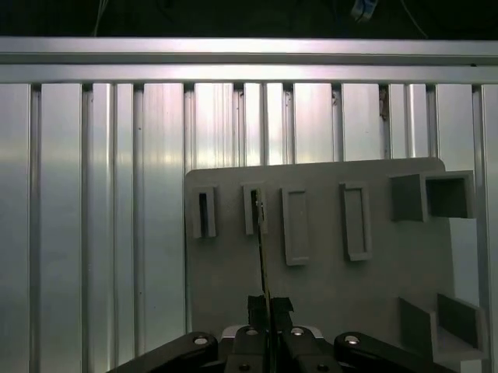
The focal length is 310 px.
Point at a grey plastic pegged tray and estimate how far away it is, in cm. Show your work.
Position in the image: (359, 241)
Opposite edges: (188, 271), (451, 259)
Apparent span = sqrt((451 - 188)^2 + (271 - 259)^2) = 263 px
Physical span: about 20.7 cm
Depth = focal length * physical span / apparent span = 310 * 20.7 / 263 = 24.4 cm
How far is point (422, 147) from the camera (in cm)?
25.1
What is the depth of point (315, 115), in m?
0.249
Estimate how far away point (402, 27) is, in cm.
111.6
